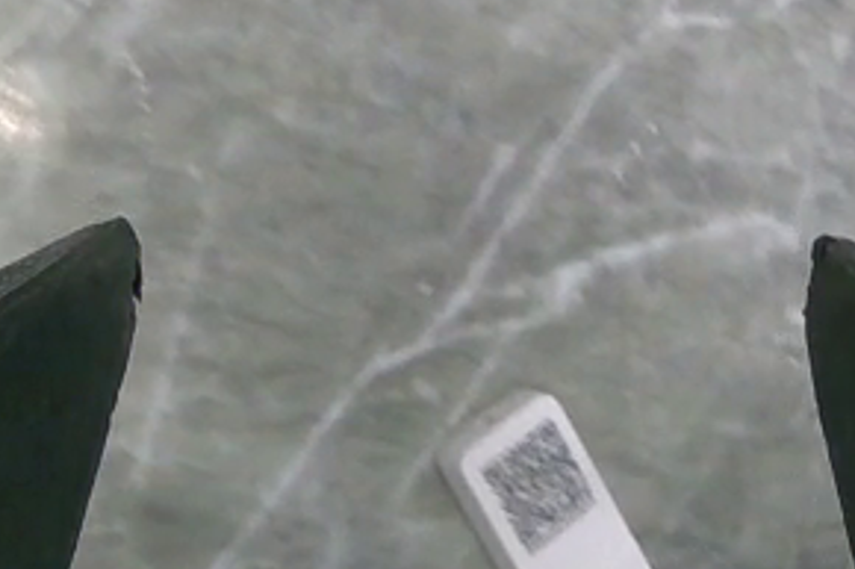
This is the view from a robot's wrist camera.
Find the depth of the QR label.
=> 32.2 centimetres.
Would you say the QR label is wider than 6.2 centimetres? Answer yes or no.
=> no
